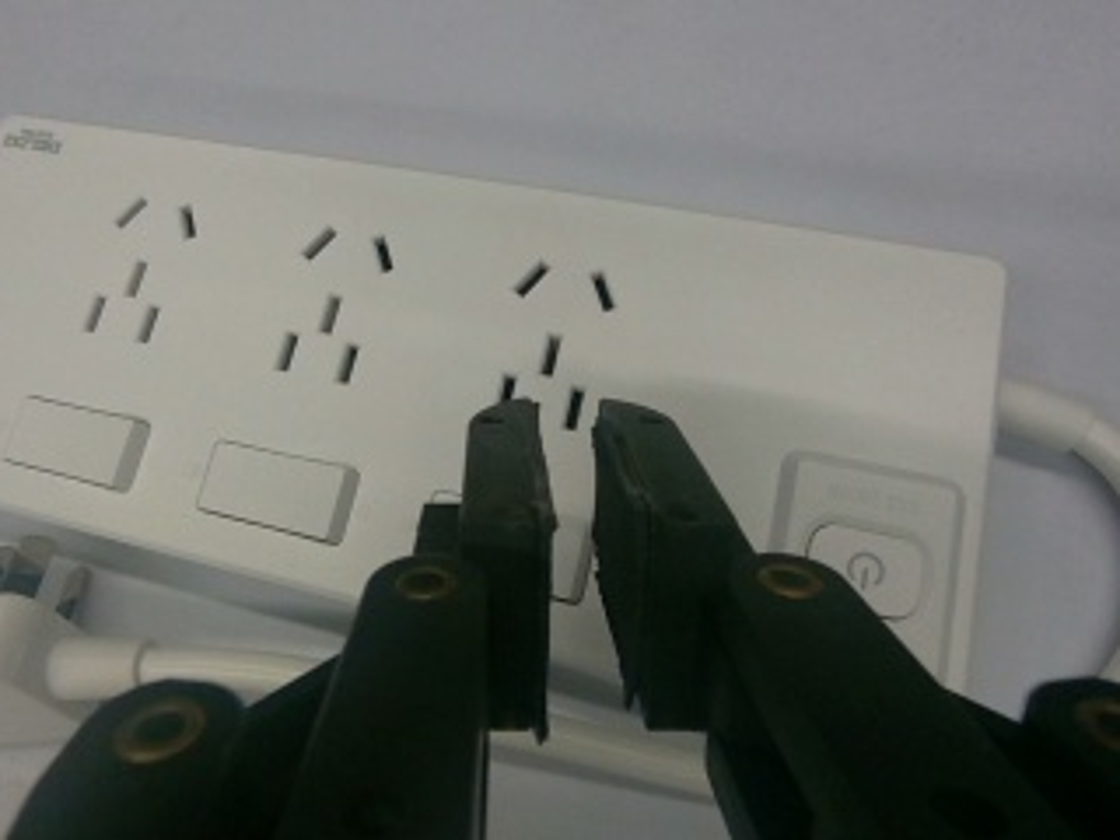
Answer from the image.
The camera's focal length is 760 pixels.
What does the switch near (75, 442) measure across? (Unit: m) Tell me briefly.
The breadth of the switch near (75, 442) is about 0.014 metres.
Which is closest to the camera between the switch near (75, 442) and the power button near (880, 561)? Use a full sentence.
Between the switch near (75, 442) and the power button near (880, 561), the one more in the foreground is the power button.
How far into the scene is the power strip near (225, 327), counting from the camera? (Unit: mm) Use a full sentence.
The power strip near (225, 327) has a depth from the camera of 150 millimetres.
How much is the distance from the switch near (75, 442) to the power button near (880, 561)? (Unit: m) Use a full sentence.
The Euclidean distance from the switch near (75, 442) to the power button near (880, 561) measures 0.148 metres.
